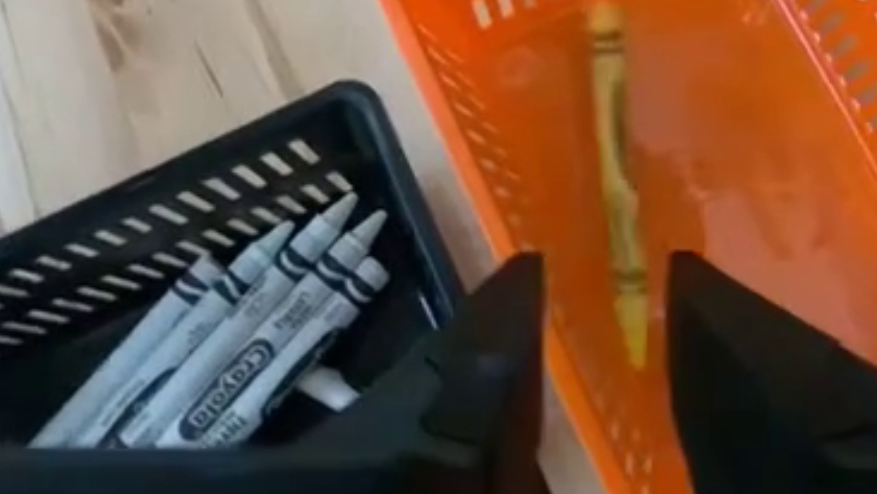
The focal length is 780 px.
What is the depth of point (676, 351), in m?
0.098
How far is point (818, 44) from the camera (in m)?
0.213
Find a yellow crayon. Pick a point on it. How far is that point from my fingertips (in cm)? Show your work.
Where the fingertips would meet: pixel (608, 293), depth ≈ 11.0 cm
Yellow crayon: pixel (605, 22), depth ≈ 21.1 cm
Forward = object depth - fingertip depth = 21.1 - 11.0 = 10.1 cm
Right of the fingertips ≈ 0.8 cm
Down from the fingertips ≈ -5.5 cm
Total distance = sqrt(forward^2 + right^2 + down^2) = sqrt(10.1^2 + 0.8^2 + (-5.5)^2) = 11.5 cm
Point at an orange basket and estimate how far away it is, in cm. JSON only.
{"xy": [849, 159], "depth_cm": 20.9}
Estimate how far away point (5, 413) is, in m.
0.206
